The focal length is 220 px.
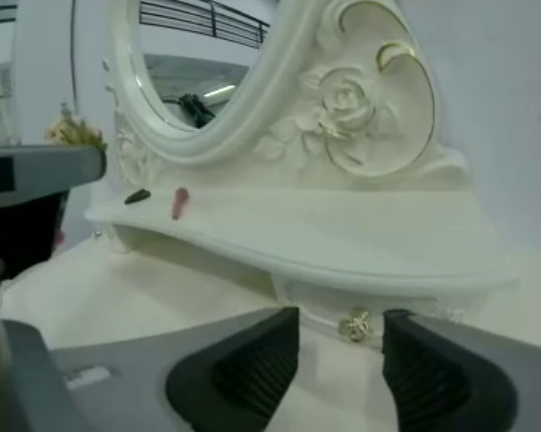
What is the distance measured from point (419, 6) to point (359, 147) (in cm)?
16.9

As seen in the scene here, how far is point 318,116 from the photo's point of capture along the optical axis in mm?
217

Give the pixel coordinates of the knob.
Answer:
(355, 326)

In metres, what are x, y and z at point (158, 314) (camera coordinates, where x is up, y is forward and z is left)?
(-0.120, 0.272, 0.142)

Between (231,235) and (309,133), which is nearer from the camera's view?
(231,235)

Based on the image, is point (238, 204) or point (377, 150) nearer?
point (377, 150)

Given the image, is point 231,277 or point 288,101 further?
point 231,277

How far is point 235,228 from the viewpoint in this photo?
0.698 ft

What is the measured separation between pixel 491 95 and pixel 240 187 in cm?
33.7

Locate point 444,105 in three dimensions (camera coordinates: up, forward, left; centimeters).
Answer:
(11.5, 16.6, -17.3)

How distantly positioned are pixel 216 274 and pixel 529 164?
40.9 cm

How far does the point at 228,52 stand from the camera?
375.3 centimetres

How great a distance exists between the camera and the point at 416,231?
0.444 feet

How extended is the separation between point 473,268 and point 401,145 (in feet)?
0.450

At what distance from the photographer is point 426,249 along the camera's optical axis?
0.114 m

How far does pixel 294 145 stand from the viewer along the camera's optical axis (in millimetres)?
253

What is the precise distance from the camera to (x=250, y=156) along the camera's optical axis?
0.300 meters

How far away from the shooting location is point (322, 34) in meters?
0.176
